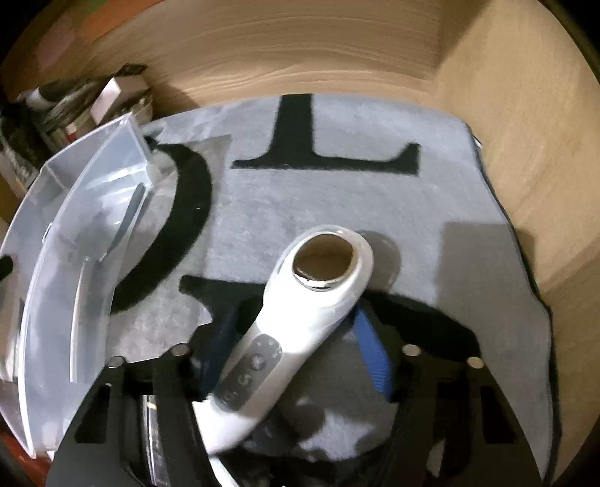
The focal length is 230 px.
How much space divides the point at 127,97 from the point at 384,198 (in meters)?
0.37

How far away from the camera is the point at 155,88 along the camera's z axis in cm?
25.4

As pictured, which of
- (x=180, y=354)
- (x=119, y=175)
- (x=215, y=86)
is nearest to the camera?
(x=180, y=354)

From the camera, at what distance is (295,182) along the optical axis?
0.568ft

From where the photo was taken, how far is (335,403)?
94 millimetres

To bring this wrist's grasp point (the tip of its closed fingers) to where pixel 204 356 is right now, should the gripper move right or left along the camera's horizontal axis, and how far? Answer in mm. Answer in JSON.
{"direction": "left", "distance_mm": 33}

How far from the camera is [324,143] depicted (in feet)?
0.65

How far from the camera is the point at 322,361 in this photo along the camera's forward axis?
0.350 ft

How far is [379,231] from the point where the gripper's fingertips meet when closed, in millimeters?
74

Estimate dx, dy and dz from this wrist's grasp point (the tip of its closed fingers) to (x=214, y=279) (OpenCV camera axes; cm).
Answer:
(-5.0, -1.7, 0.7)

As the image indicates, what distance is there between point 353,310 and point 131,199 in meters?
0.21

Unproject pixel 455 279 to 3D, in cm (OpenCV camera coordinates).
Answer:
(10.2, 2.0, 12.1)

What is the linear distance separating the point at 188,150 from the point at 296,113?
125 millimetres

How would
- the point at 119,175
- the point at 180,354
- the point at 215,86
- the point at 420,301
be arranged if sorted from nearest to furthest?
the point at 180,354 < the point at 420,301 < the point at 119,175 < the point at 215,86

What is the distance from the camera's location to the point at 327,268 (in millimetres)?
100

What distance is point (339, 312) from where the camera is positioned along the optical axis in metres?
0.09

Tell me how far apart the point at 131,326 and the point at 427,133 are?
307 mm

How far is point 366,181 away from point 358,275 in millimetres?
101

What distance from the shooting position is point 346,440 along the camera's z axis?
0.08m

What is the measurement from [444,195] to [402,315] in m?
0.11

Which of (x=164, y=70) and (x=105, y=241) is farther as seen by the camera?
(x=164, y=70)

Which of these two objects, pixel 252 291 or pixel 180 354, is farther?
pixel 252 291

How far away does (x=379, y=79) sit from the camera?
245 millimetres

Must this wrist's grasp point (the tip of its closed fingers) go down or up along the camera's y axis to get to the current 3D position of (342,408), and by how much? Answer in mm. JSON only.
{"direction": "down", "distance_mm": 42}

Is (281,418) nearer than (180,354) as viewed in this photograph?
No

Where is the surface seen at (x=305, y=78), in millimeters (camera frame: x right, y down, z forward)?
(15, -238, 261)

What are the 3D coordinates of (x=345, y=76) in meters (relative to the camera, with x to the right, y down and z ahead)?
(0.071, -0.239, 0.252)
